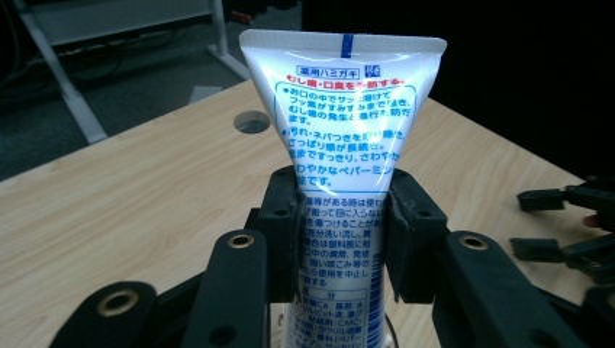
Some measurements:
Prompt: Guess how far the white toothpaste tube at (341, 131) is from the lens. [centimeters]
Response: ~8.6 centimetres

Prompt: Guess how far point (395, 261) is from the lens. [centimeters]
Response: ~8.4 centimetres

Prompt: Guess how far point (170, 42) is from the lens. [centimeters]
Response: ~180.0 centimetres

Prompt: Guess how far point (83, 122) is from the lens. [centimeters]
Response: ~126.4 centimetres

Prompt: Guess how far point (518, 196) is from the lens. [centimeters]
Response: ~34.9 centimetres

Prompt: Guess how far point (315, 58) is from the lens. [centimeters]
Response: ~8.5 centimetres

Prompt: What's the camera depth reading for point (274, 70)? [centimeters]
Response: ~8.5 centimetres

Prompt: Find the distance between point (168, 235) and the camera. [centimeters]
Response: ~30.2 centimetres

